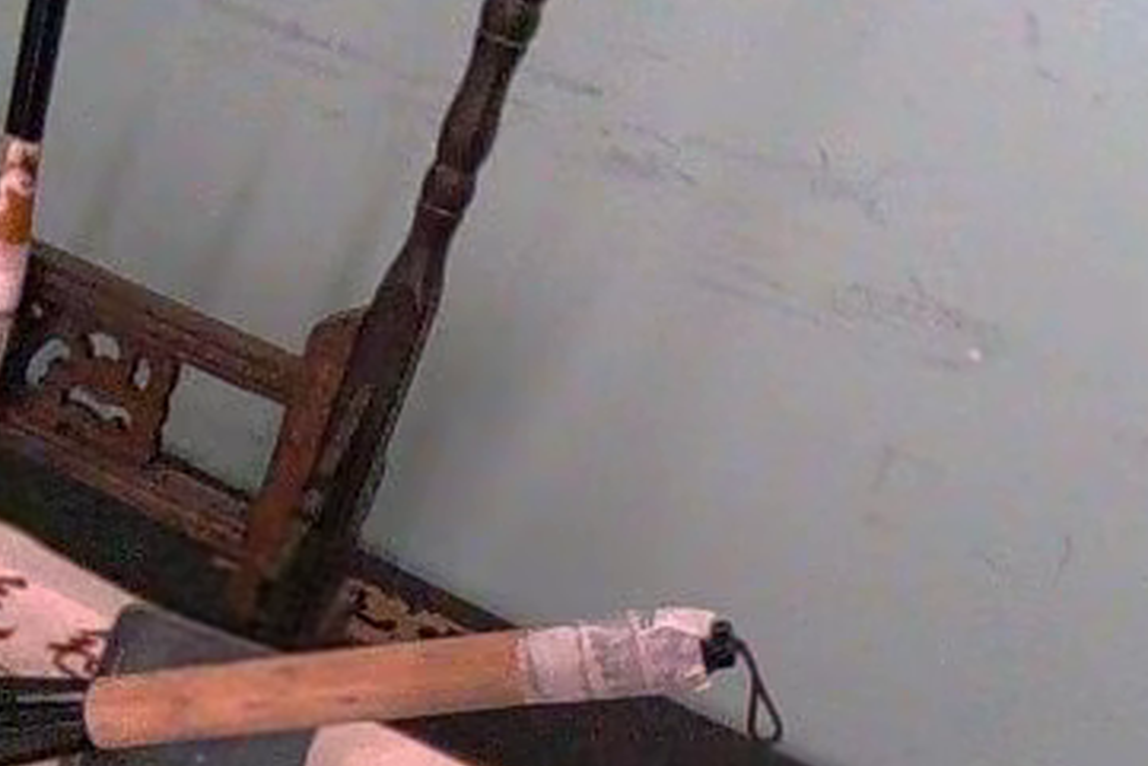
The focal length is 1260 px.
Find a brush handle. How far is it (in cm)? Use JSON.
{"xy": [650, 653], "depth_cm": 21.2}
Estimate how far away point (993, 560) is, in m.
0.41
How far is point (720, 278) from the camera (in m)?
0.40
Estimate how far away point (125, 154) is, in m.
0.44
